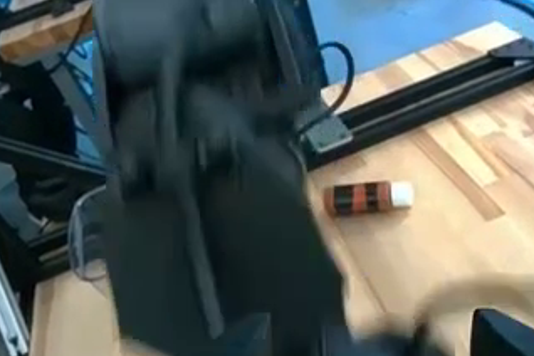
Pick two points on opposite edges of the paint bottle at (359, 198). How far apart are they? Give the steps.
Actual size: about 10.3 cm
Endpoints: (325, 202), (413, 193)
Size in the image = sqrt((413 - 325)^2 + (202 - 193)^2) = 88 px
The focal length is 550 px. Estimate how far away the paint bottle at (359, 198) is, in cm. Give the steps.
Distance = focal length * actual size / size in the image = 550 * 10.3 / 88 = 64.4 cm
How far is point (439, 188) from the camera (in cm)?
63.5
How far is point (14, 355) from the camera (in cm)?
60.3
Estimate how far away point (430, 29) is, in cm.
273.4
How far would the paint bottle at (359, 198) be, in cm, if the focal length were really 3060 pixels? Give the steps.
Distance = focal length * actual size / size in the image = 3060 * 10.3 / 88 = 358.2 cm
